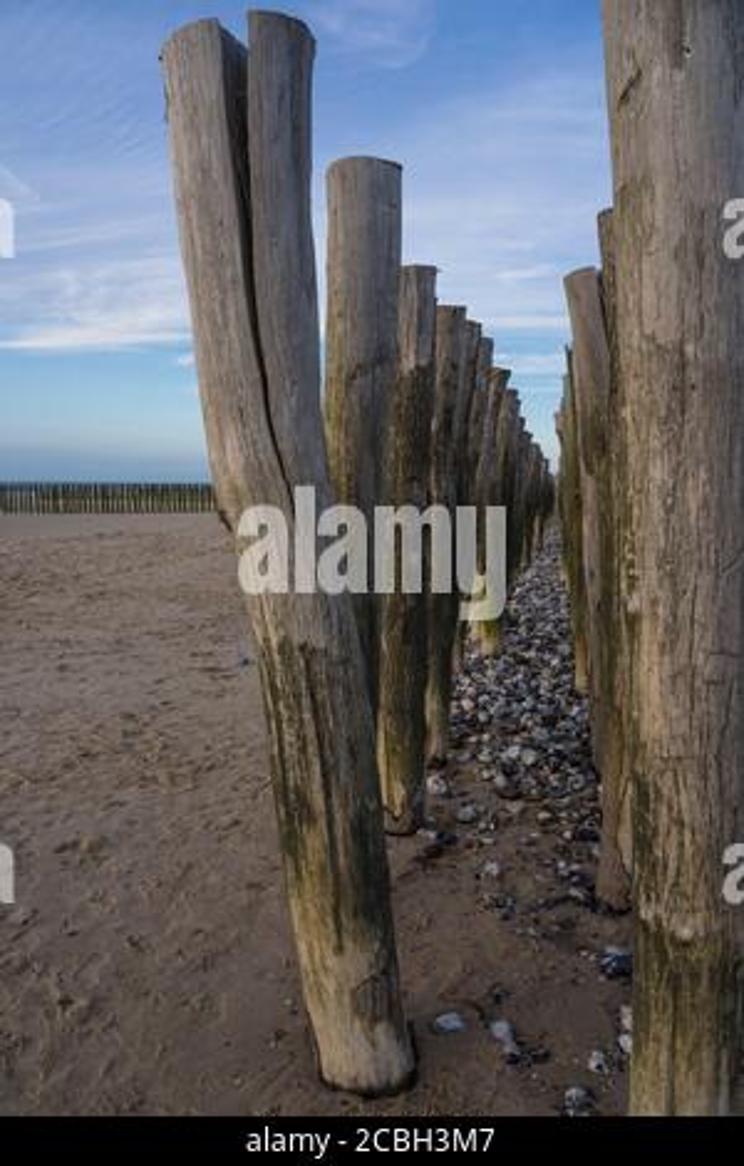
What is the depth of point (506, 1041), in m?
2.583
